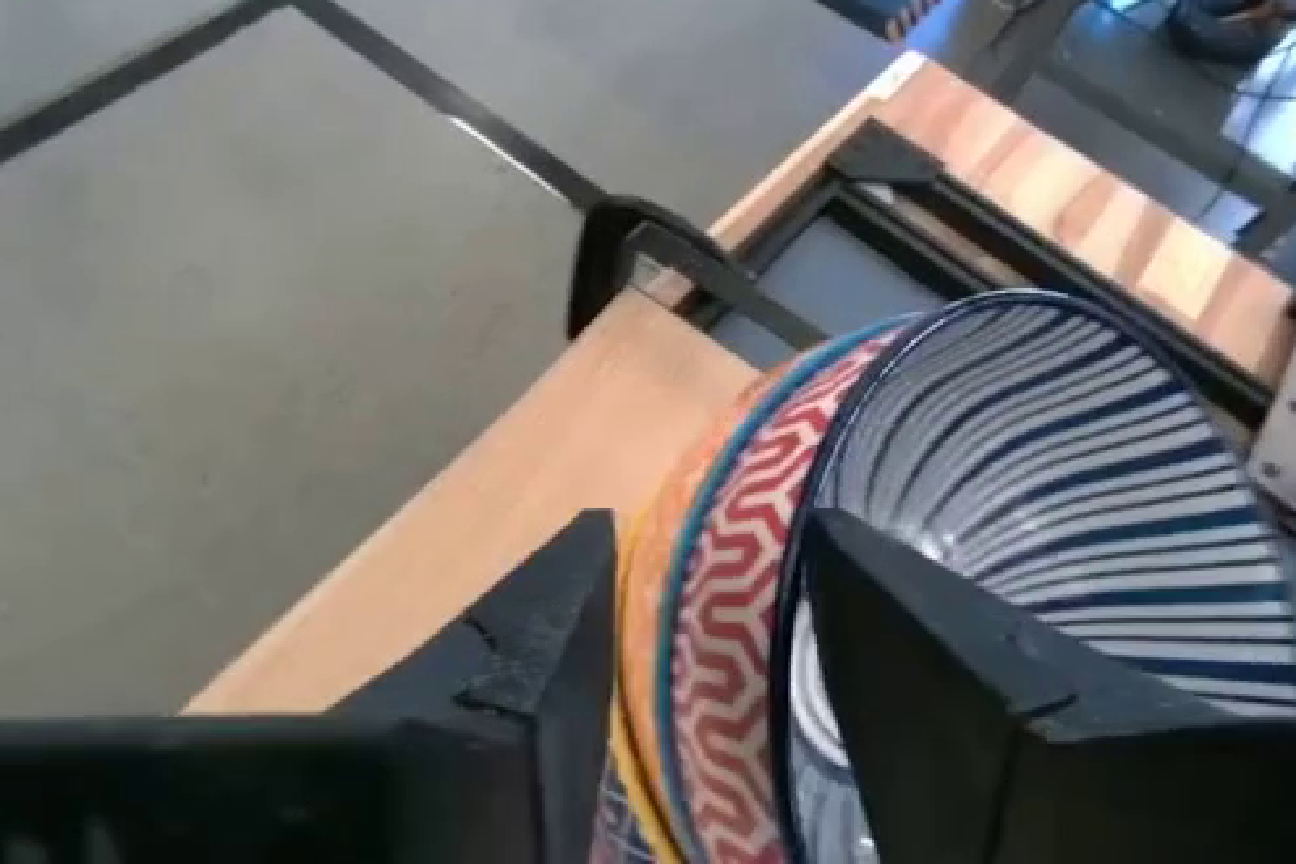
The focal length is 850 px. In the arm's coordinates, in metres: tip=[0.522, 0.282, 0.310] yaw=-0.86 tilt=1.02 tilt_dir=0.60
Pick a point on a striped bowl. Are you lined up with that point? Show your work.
Striped bowl: at (1048, 472)
Going straight down, the gripper lands at: (697, 581)
Offset right in the picture ≈ 0.076 m
Offset up in the picture ≈ 0.038 m
Picture right, in the arm's axes = (cos(yaw), sin(yaw)) = (cos(-0.86), sin(-0.86)) = (0.652, -0.758)
Picture up, in the arm's axes = (-sin(yaw), cos(yaw)) = (0.758, 0.652)
Move = offset right × picture right + offset up × picture up = 0.076 × (0.652, -0.758) + 0.038 × (0.758, 0.652) = (0.078, -0.033) m
New position = tip + move = (0.522, 0.282) + (0.078, -0.033) = (0.600, 0.249) m
Length of the move = √(0.078² + (-0.033)²) = 0.085 m
Lined up (within 0.02 m)? 0.085 ≥ 0.02, so no
